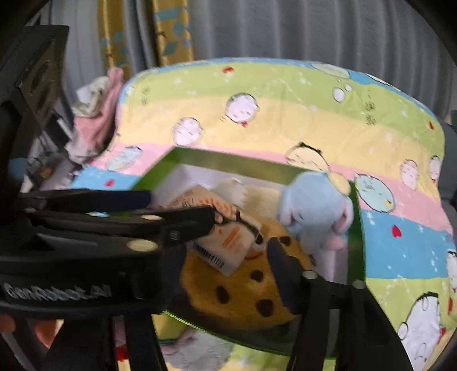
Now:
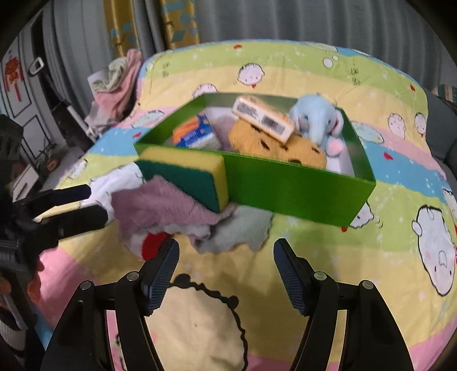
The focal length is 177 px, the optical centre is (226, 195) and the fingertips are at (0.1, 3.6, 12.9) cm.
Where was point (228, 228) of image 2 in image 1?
[186, 348]
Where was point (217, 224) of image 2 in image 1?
[177, 342]
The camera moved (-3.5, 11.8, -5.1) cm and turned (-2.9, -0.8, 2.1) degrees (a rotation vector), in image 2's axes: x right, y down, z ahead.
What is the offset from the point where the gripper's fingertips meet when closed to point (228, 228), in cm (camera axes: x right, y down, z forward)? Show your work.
Same point in image 1: (186, 348)
Lens distortion: too large to triangulate
Depth by eye ≈ 18.4 cm
Right of the camera = (x − centre x) × depth / focal length = (228 − 226) × 18.4 / 177 = 0.2 cm
Down from the camera = (y − centre y) × depth / focal length = (228 − 195) × 18.4 / 177 = 3.4 cm
From the fingertips = (right, down, depth) − fingertips = (0.2, 3.4, 18.4) − (0.1, 3.6, 12.9) = (0.1, -0.2, 5.5) cm
Would the fingertips close on that exact spot? no
